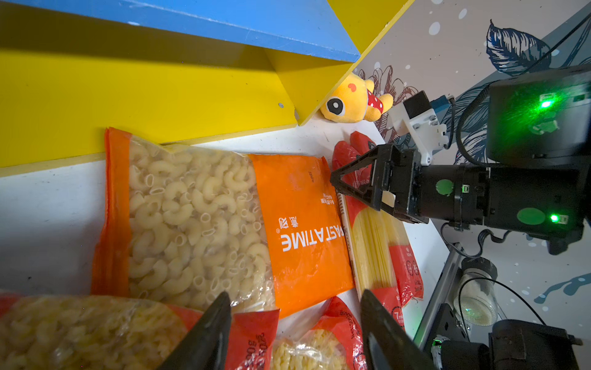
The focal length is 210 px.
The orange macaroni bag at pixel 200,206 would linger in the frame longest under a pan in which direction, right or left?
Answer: left
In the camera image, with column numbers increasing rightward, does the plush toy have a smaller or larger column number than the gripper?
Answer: larger
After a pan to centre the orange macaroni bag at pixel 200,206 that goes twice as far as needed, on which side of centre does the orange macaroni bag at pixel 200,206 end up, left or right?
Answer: right
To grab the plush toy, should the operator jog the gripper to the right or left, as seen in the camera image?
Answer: right
